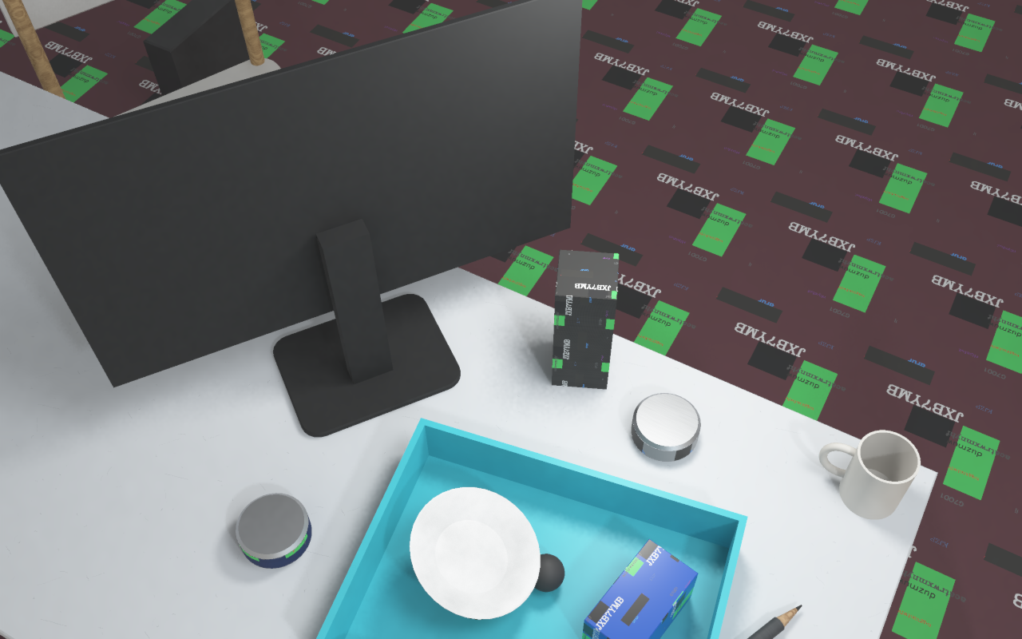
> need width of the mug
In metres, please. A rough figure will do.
Roughly 0.1 m.
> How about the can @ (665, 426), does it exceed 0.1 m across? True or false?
False.
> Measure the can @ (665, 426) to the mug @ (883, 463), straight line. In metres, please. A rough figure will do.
Roughly 0.3 m.
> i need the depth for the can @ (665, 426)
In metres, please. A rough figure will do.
Roughly 1.3 m.
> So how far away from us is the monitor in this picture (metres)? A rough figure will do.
Roughly 1.2 m.
